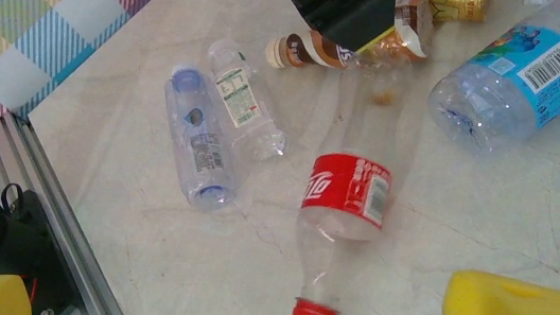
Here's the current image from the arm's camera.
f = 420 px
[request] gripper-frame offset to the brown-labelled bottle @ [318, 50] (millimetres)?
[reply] Right by 86 mm, then down by 32 mm, then forward by 343 mm.
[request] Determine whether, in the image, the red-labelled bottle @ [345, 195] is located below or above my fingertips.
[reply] Above.
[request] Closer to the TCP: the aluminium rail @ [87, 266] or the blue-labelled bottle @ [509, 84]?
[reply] The blue-labelled bottle.
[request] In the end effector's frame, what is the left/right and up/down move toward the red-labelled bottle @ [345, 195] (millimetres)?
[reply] Right by 82 mm, then down by 98 mm.
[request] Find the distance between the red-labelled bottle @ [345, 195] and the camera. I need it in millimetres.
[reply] 301 mm.
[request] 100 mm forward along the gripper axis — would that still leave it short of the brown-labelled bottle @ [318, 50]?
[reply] Yep.
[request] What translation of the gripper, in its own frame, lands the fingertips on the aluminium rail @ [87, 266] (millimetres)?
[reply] Left by 157 mm, then down by 254 mm, then forward by 277 mm.
